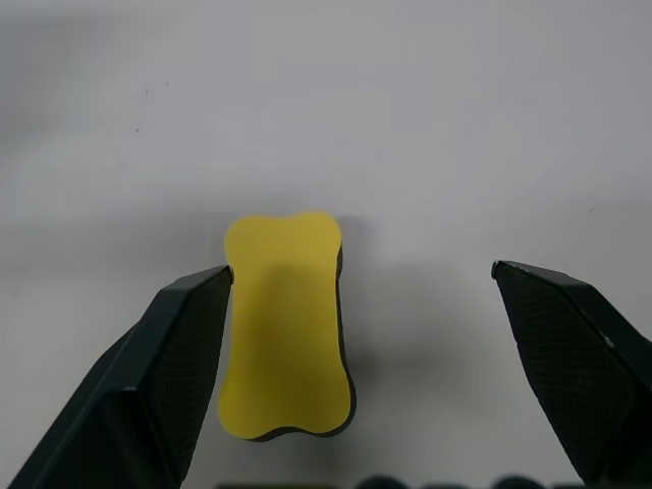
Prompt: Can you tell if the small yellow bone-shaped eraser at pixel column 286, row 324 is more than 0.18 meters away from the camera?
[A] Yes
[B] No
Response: B

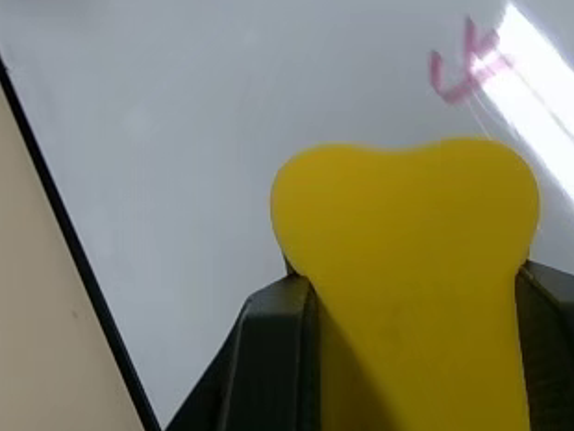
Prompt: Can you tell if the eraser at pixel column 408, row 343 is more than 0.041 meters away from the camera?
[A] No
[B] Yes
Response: B

